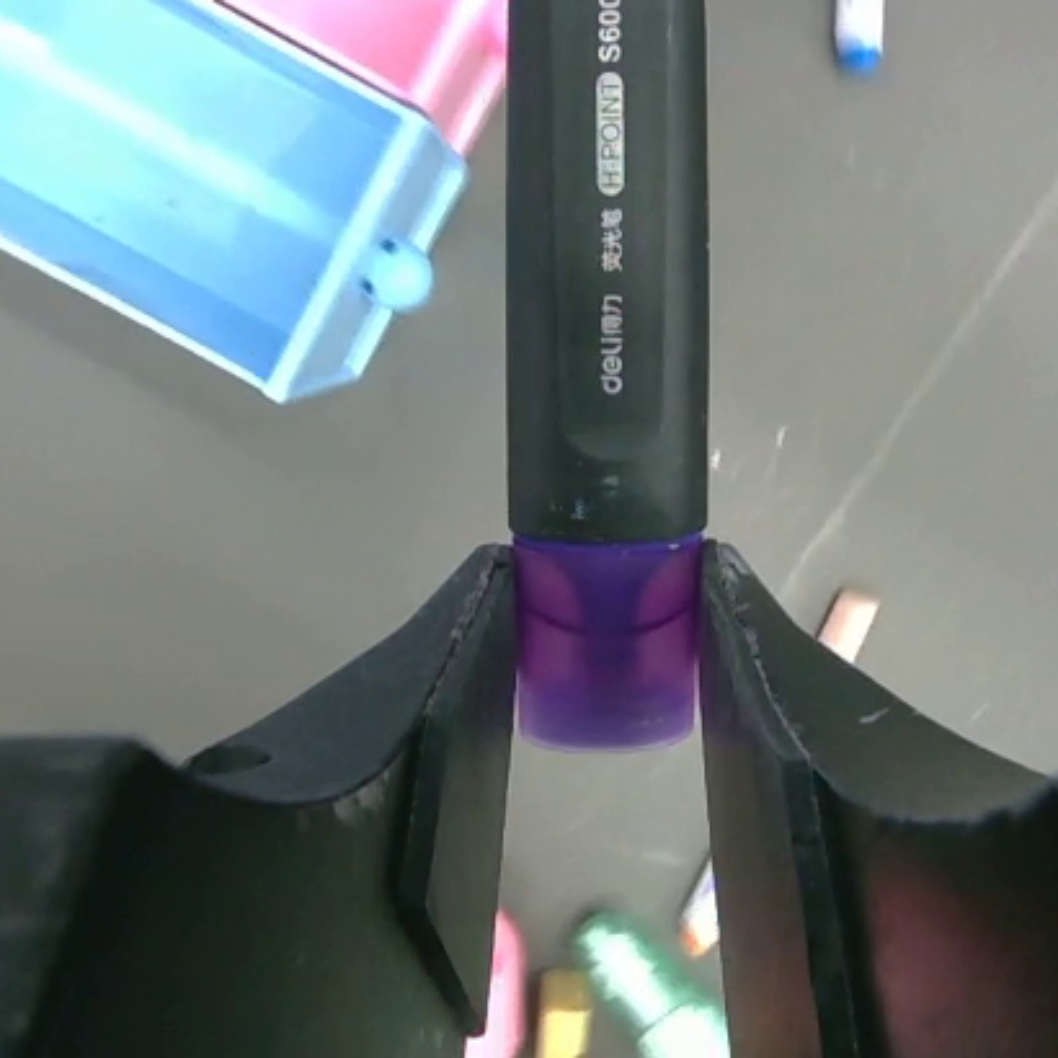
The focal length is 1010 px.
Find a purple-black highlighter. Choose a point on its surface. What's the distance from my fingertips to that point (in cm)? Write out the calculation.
Where the fingertips would meet: pixel (605, 570), depth ≈ 14.9 cm
Purple-black highlighter: pixel (605, 83), depth ≈ 11.9 cm
Forward = object depth - fingertip depth = 11.9 - 14.9 = -3.0 cm
Right of the fingertips ≈ 0.0 cm
Down from the fingertips ≈ -6.1 cm
Straight-line distance = sqrt(forward^2 + right^2 + down^2) = sqrt((-3.0)^2 + 0.0^2 + (-6.1)^2) = 6.8 cm
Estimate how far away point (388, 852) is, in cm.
6.6
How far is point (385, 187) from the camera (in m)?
0.228
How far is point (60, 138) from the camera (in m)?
0.297
